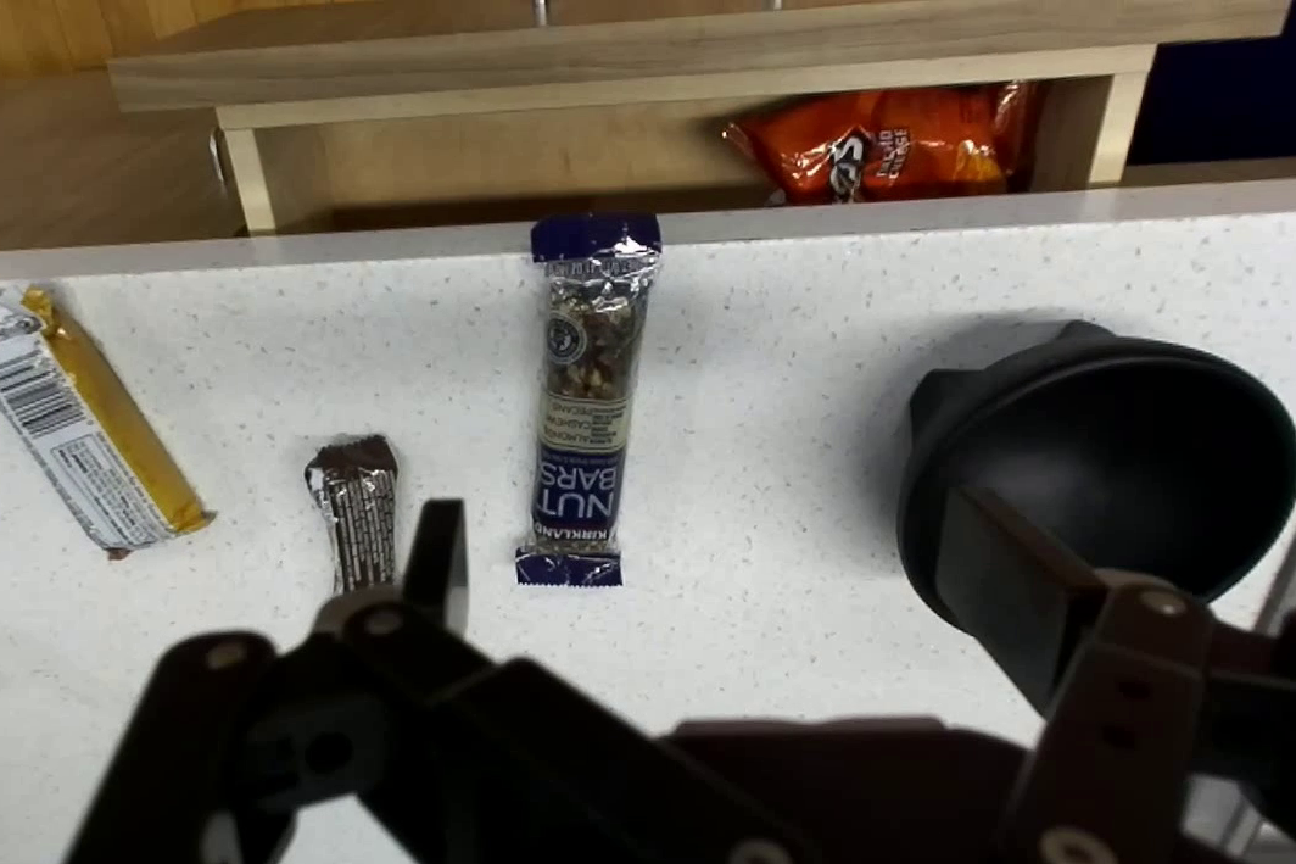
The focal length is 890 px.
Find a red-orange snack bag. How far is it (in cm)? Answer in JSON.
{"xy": [894, 145], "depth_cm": 38.9}
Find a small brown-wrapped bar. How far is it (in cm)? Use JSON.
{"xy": [358, 512], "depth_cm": 35.8}
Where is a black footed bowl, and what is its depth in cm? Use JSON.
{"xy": [1151, 440], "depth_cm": 30.8}
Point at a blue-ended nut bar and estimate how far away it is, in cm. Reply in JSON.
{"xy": [586, 402], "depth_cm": 33.4}
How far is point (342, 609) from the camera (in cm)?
12.2
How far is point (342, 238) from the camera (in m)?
0.36
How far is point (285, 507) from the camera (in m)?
0.39
